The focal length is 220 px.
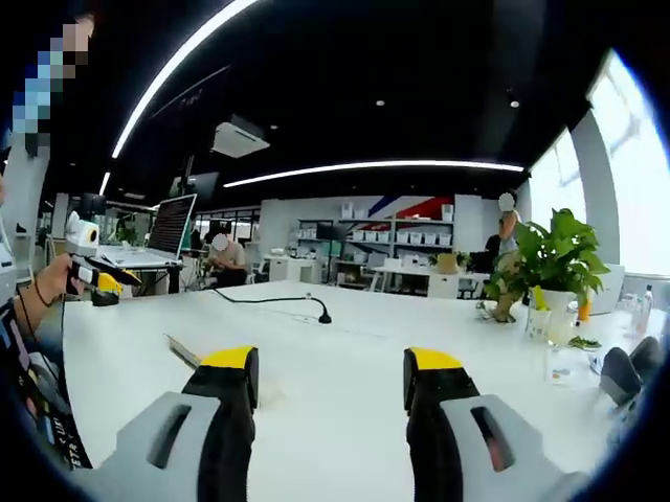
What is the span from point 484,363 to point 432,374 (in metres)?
0.379

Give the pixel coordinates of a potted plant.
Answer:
(553, 260)

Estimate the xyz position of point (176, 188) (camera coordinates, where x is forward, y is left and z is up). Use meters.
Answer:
(1.657, 1.477, 0.597)

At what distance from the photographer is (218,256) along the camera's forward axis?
231.3cm

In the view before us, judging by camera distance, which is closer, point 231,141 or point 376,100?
point 376,100

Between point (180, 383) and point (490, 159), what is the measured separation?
15.012 ft

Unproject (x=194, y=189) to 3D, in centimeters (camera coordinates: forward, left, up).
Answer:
(176.1, 132.0, 59.2)

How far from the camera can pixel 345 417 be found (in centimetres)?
20.6

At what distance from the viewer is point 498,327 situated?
49.4 cm

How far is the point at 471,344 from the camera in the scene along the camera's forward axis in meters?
0.409

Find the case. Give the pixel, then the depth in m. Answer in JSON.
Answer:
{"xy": [184, 351], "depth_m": 0.267}

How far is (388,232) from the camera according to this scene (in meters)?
5.121

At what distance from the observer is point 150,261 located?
0.541m

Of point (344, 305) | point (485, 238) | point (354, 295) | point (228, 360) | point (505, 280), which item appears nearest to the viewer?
point (228, 360)

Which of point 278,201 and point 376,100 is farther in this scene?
point 278,201

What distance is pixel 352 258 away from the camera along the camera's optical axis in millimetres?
5363

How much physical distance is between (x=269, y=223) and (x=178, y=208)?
540.8 centimetres

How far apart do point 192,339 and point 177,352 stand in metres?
0.069

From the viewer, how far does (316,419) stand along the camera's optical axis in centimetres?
20.0
